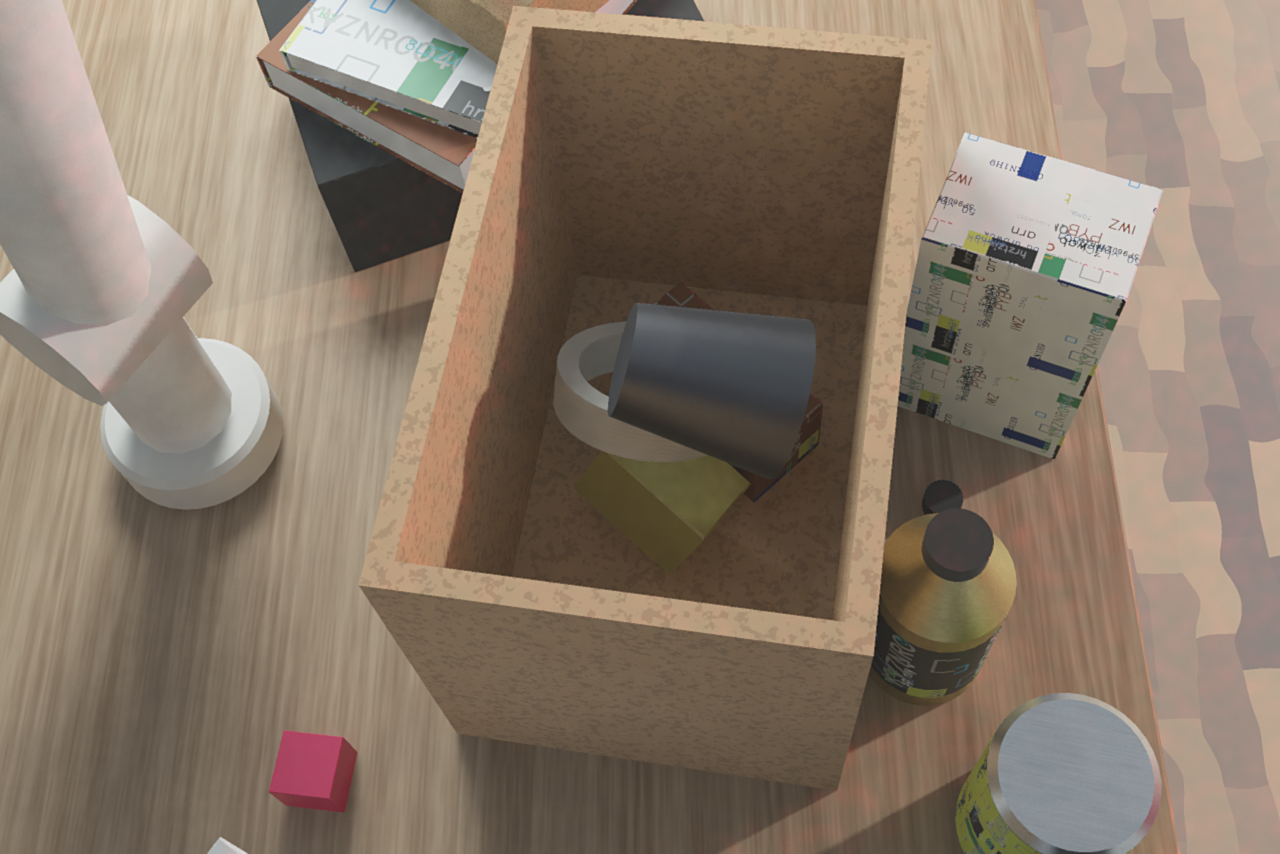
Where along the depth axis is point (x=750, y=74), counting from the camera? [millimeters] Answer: 690 mm
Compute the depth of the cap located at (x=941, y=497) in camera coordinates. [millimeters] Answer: 786 mm
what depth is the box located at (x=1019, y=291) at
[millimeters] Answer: 683 mm
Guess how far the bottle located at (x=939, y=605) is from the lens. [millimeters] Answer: 646 mm
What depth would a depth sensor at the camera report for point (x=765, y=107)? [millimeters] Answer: 710 mm
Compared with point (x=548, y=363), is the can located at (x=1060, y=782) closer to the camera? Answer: yes
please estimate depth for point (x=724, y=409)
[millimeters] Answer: 640 mm
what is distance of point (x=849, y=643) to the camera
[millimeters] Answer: 537 mm
